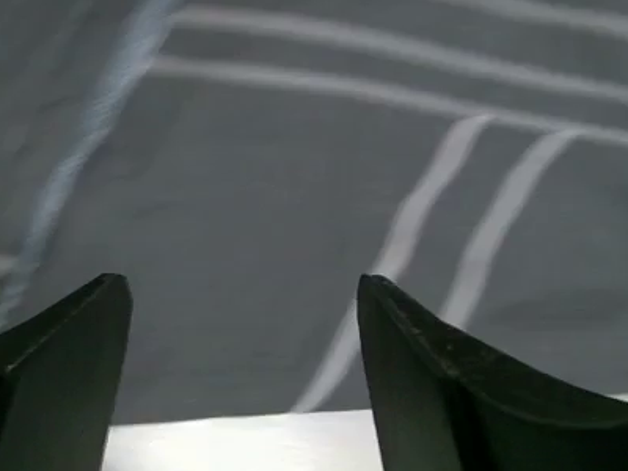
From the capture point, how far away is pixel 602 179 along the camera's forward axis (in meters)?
0.319

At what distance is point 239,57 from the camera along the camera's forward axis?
244mm

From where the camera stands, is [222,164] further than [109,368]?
Yes

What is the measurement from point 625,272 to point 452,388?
0.292 metres

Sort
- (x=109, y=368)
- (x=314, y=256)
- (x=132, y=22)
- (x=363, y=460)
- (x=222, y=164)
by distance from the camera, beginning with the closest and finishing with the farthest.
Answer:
(x=109, y=368)
(x=132, y=22)
(x=222, y=164)
(x=314, y=256)
(x=363, y=460)

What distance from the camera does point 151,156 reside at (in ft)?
0.787

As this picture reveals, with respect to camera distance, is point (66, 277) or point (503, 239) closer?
point (66, 277)

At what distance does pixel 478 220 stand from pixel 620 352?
12.2 centimetres

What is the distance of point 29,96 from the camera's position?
0.724ft

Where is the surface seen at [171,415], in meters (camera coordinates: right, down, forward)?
(-0.062, 0.078, 0.265)

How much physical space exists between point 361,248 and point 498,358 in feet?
0.611

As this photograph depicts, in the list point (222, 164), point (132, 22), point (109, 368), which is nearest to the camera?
point (109, 368)

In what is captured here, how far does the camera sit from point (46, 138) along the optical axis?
0.740ft

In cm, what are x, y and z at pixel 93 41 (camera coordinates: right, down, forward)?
(-8.4, -7.4, 22.5)

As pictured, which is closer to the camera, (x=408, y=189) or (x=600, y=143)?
(x=408, y=189)

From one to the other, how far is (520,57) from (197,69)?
149 millimetres

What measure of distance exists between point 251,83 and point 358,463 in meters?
0.188

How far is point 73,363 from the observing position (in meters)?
0.106

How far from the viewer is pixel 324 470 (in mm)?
299

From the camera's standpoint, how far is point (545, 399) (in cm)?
7.6

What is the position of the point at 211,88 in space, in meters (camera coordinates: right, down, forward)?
(-0.041, -0.059, 0.242)

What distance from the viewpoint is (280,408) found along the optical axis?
0.929 ft

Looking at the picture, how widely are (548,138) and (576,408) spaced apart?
255 mm
